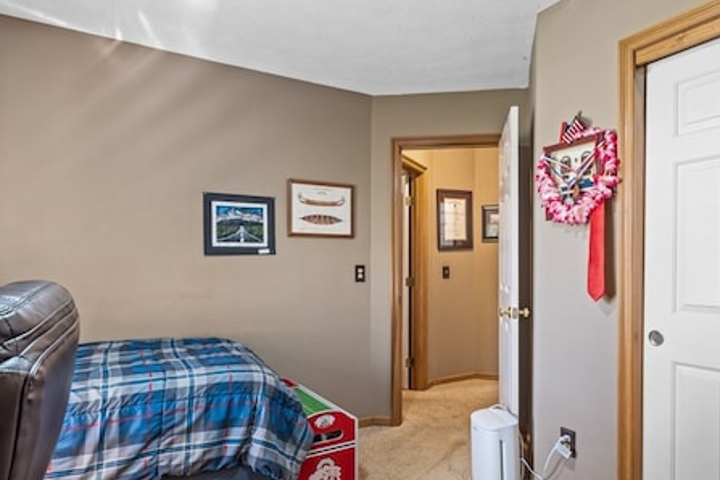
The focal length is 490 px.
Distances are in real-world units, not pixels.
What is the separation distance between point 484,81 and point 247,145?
5.15 ft

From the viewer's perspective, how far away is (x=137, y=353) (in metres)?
2.37

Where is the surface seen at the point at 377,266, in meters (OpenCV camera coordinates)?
(0.14, 0.20, 3.47)

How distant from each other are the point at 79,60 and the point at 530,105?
2457mm

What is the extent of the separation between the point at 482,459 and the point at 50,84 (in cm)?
289

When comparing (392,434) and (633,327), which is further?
(392,434)

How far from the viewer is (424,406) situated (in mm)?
3814

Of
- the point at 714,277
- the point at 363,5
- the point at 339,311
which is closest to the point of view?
the point at 714,277

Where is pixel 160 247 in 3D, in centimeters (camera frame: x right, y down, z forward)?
(-113, 5, 291)

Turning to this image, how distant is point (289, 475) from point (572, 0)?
2.39 metres

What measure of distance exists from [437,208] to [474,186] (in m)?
0.52

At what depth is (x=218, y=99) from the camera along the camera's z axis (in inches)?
122

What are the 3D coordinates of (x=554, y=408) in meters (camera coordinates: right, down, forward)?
(0.91, 0.78, 2.12)

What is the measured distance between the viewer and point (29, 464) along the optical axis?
2.35 ft

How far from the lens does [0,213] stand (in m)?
2.60

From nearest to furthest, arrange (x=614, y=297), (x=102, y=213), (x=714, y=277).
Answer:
1. (x=714, y=277)
2. (x=614, y=297)
3. (x=102, y=213)

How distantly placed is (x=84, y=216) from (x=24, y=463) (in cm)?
234

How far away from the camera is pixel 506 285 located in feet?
8.53

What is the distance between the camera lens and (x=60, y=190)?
272 cm

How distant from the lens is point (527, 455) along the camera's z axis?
246 cm

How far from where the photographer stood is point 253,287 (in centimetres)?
313

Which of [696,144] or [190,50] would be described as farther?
[190,50]

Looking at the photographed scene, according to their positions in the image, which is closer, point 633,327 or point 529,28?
point 633,327
